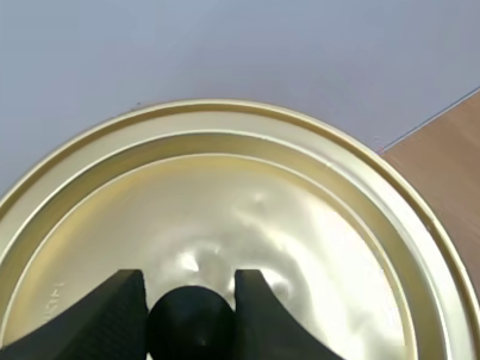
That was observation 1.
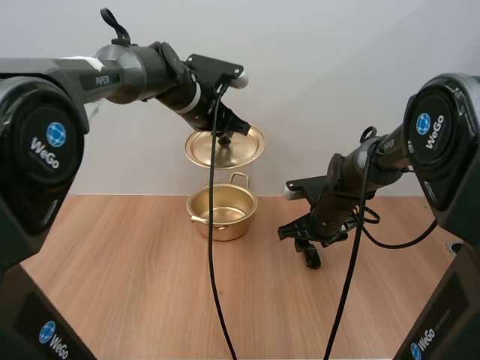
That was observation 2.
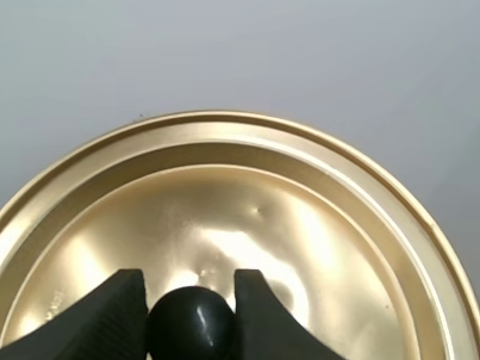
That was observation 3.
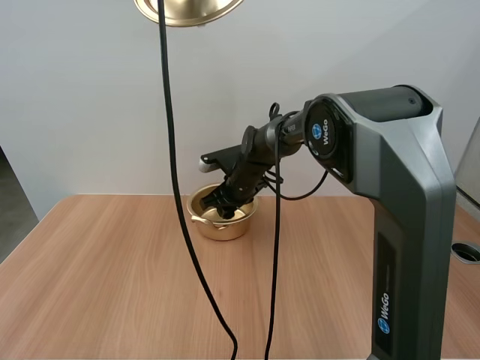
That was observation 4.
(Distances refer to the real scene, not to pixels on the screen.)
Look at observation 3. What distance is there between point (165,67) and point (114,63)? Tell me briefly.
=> roughly 4.0 centimeters
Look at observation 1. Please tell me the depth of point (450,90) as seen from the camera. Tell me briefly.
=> Maybe 43.8 centimeters.
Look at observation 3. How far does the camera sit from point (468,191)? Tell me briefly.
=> Approximately 51.3 centimeters.
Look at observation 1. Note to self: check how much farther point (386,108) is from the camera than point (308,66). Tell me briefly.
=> 9.8 centimeters farther.
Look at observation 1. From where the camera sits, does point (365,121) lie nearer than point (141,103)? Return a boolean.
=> False
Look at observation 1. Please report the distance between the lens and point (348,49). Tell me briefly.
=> Looks like 30.3 centimeters.
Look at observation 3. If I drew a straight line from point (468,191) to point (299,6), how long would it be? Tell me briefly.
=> Around 28.3 centimeters, point to point.
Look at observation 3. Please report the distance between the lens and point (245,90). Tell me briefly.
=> Roughly 39.8 centimeters from the viewpoint.
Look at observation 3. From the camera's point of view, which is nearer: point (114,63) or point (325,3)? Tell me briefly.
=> Point (114,63), I think.
